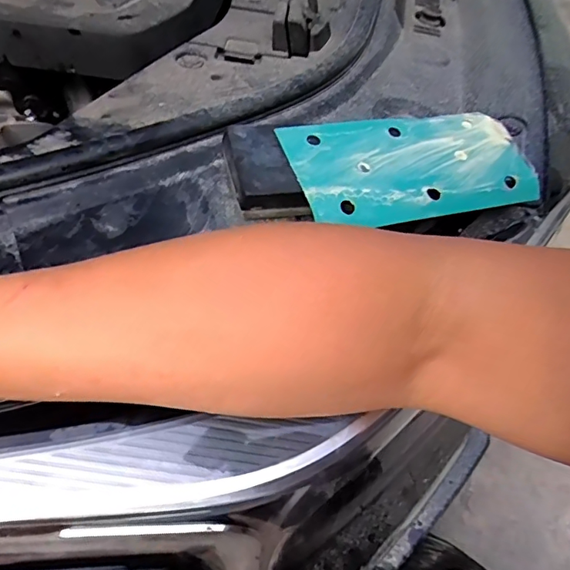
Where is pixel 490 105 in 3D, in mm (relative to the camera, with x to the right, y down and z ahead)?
(185, -162, 462)

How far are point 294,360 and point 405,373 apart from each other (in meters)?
0.055

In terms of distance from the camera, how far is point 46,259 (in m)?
0.301

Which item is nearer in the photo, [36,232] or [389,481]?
[36,232]

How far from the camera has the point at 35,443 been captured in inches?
9.74

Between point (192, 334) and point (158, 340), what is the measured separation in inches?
0.58

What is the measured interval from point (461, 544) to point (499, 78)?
787 millimetres

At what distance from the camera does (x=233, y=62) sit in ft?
1.449

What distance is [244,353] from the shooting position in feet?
0.703

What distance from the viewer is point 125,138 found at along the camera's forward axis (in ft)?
1.103

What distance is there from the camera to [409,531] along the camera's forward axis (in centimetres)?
70.4

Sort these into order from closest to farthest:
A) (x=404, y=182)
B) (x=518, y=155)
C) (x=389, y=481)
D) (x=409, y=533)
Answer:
(x=404, y=182), (x=518, y=155), (x=389, y=481), (x=409, y=533)

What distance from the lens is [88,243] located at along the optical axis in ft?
1.019

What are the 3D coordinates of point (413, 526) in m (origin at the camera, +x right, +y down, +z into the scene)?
(0.178, 0.335, 0.708)

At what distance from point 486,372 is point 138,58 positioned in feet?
1.326

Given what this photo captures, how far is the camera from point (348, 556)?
536 mm

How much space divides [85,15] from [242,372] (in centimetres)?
38.4

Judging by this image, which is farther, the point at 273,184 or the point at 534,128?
the point at 534,128

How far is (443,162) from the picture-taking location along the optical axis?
0.371m

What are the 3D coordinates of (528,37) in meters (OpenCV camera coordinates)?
(0.244, -0.248, 0.512)

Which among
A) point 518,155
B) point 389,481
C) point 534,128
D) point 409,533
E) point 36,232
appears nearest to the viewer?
point 36,232

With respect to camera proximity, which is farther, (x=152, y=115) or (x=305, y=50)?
(x=305, y=50)

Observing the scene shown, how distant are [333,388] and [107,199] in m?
0.199
